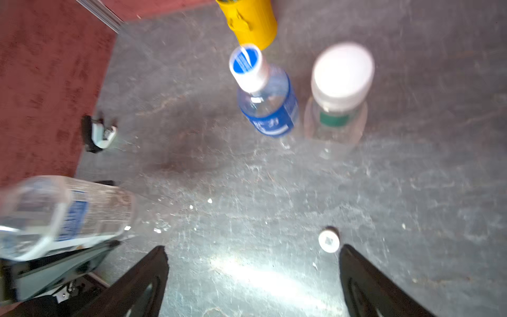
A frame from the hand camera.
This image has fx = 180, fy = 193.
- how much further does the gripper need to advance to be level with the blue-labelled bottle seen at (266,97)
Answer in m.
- 0.120 meters
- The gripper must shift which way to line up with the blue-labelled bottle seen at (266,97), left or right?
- right
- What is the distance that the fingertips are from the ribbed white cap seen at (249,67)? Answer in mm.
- 131 millimeters
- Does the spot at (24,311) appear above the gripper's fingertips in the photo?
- no
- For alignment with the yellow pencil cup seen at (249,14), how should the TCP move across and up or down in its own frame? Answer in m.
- left 0.006 meters, then up 0.155 meters
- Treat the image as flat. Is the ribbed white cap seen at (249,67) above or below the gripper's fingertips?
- above
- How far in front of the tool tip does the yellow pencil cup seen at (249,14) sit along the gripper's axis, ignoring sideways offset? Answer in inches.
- 12.8 inches
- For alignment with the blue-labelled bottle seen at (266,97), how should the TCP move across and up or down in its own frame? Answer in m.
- right 0.014 meters, then up 0.057 meters
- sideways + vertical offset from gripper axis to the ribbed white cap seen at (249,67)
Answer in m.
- left 0.003 meters, then up 0.082 meters
